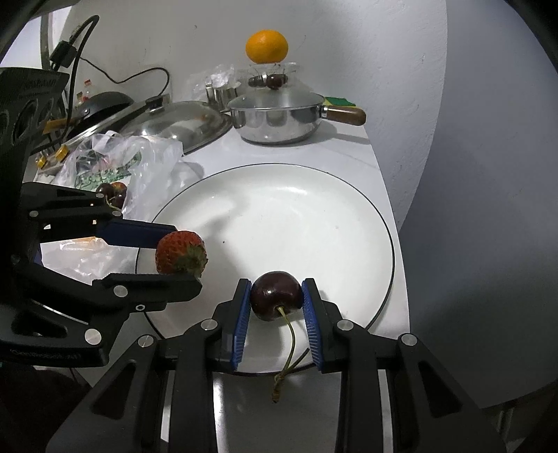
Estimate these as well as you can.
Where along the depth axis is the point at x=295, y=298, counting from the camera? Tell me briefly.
Somewhere near 10.8cm.

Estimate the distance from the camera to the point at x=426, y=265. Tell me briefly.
Estimated at 35.6cm.

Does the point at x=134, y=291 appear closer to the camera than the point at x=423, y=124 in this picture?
yes

